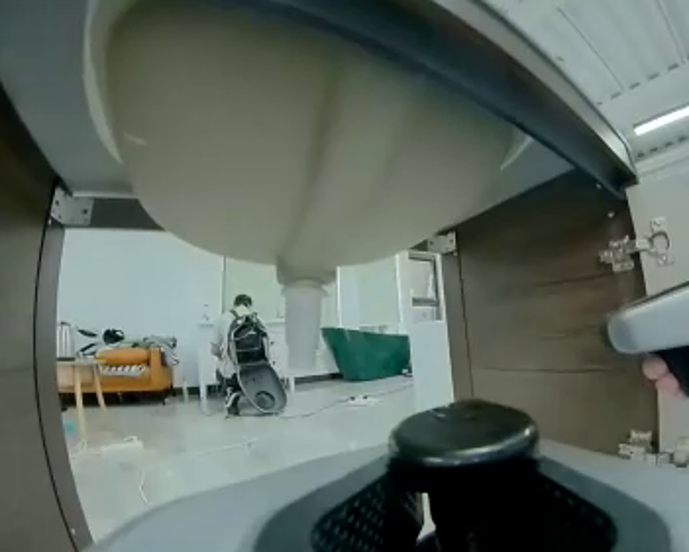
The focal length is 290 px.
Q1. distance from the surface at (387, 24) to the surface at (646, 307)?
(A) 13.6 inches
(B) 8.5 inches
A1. B

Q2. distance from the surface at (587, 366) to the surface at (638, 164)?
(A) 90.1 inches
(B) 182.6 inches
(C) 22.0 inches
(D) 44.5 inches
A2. B

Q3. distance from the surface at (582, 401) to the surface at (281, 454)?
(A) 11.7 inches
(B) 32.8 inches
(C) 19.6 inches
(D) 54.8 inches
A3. D

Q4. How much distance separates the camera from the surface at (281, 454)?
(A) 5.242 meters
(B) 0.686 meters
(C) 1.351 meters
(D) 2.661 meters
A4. C

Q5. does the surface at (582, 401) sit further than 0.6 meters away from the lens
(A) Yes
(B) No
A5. B

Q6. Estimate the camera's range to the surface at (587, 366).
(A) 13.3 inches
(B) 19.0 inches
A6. A

